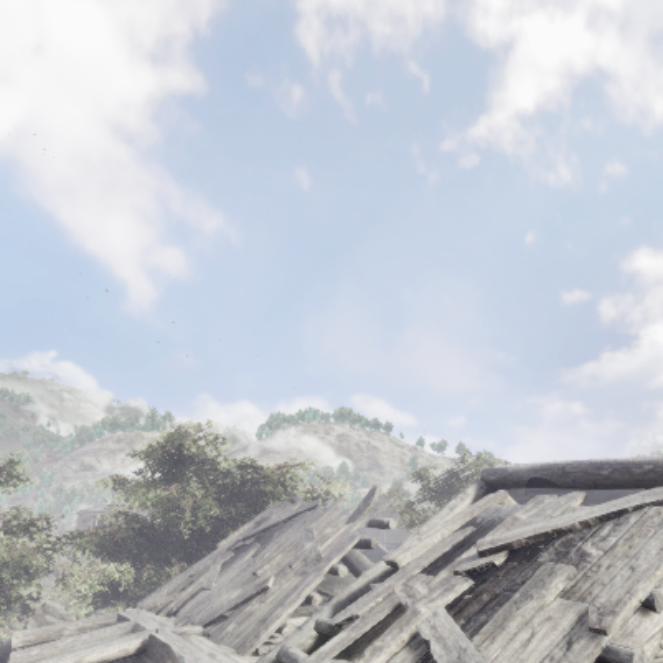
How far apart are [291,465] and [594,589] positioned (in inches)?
708

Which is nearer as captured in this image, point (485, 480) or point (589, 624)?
point (589, 624)

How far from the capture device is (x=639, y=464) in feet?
21.6

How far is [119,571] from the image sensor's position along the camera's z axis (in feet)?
59.0

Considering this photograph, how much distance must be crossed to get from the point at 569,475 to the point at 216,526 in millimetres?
16521

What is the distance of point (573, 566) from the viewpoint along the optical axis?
4.90 meters

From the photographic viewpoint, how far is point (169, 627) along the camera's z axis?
1063 centimetres

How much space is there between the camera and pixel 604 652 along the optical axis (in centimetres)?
376

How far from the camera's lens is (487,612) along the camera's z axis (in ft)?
16.5

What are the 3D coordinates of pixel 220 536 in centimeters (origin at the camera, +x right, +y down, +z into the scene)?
(-448, 873, 2144)

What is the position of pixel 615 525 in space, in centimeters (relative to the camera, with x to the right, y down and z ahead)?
(338, 235, 561)

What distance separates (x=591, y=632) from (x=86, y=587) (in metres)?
17.6

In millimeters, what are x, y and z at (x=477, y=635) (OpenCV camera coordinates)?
(1403, 2976, 4573)

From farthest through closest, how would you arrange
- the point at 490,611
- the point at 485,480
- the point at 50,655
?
the point at 50,655, the point at 485,480, the point at 490,611

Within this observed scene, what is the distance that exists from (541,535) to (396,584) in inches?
80.0

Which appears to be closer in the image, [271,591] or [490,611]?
[490,611]

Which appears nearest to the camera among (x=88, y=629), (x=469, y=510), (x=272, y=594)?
(x=469, y=510)

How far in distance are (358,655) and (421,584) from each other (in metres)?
1.28

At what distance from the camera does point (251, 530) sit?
1600 cm

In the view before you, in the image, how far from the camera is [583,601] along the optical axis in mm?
4470

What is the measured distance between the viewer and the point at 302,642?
7.09m

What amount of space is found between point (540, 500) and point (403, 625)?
10.2 ft

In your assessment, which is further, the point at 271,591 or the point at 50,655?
the point at 50,655
